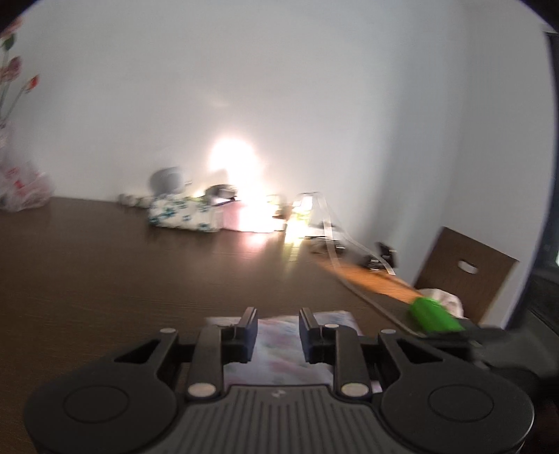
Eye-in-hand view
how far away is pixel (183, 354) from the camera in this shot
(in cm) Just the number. 8.1
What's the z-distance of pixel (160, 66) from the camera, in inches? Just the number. 24.9
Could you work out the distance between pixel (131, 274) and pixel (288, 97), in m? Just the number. 0.738
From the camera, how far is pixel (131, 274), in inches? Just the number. 12.4
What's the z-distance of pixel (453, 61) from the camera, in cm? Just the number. 96.4
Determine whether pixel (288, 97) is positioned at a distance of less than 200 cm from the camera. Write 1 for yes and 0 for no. 1
